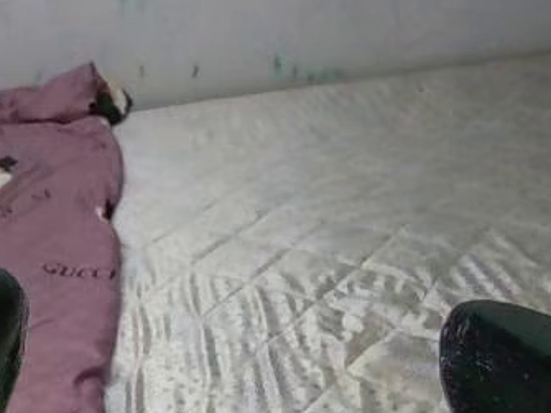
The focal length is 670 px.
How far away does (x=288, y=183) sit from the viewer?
109.4 cm

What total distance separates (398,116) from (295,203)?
419mm

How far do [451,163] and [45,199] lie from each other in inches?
25.52

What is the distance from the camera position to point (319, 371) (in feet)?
2.209

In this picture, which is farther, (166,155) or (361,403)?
(166,155)

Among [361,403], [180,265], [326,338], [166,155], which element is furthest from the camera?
[166,155]

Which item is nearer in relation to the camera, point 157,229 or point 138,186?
point 157,229

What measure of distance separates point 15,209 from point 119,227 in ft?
0.557

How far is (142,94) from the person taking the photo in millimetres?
1526

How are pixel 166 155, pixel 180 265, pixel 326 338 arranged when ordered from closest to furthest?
pixel 326 338 < pixel 180 265 < pixel 166 155

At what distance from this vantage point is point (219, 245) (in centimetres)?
92.5

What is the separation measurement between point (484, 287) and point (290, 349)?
244 mm

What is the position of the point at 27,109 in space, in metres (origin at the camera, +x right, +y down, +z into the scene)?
(-0.504, -0.198, 1.338)

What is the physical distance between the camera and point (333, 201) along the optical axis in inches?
40.37

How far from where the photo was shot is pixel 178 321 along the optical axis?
76.6 centimetres

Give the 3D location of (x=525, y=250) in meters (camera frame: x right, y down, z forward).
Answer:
(0.304, 0.057, 0.863)

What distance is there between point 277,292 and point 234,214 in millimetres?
228

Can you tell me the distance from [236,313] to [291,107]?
2.457 feet

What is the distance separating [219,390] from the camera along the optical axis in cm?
65.4

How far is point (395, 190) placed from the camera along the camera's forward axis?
1.047 metres

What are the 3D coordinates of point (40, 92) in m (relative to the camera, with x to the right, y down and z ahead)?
(-0.482, -0.233, 1.358)

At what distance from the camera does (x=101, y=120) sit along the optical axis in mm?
1334

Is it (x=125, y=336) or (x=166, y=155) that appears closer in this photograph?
(x=125, y=336)
